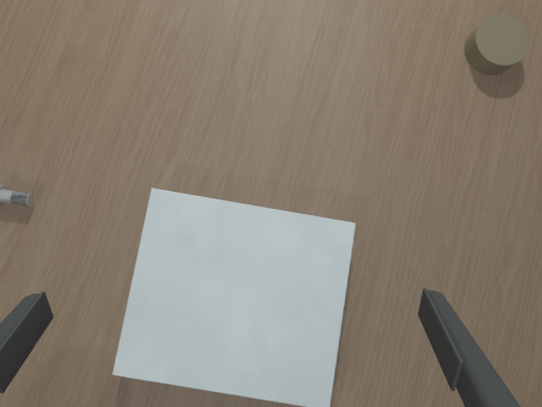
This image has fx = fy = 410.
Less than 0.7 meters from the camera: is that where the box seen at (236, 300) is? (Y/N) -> Y
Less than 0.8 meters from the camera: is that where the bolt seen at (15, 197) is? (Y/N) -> Y
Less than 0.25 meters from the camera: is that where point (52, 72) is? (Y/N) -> N
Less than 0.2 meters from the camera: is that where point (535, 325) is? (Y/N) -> N
